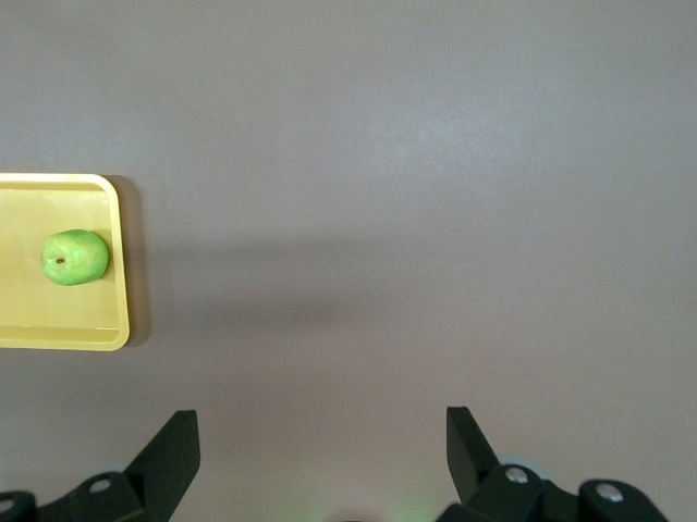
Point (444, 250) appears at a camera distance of 60.0 centimeters.
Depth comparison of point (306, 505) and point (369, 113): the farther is point (306, 505).
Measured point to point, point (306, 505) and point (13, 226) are 63.7 centimeters apart.
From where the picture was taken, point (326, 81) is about 56.8 centimeters away.
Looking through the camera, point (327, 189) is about 59.6 centimeters away.
